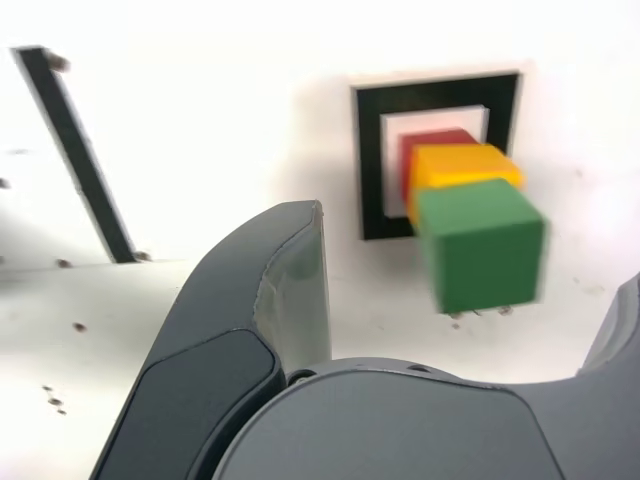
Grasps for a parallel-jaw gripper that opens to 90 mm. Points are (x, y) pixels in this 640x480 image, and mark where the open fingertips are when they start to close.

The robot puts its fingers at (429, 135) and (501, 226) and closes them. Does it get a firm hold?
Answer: No

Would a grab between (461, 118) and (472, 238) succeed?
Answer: No

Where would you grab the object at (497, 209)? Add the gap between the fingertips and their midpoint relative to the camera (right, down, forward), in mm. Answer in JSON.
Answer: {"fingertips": [[401, 287], [543, 164]], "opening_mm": 85, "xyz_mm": [70, -4, 182]}

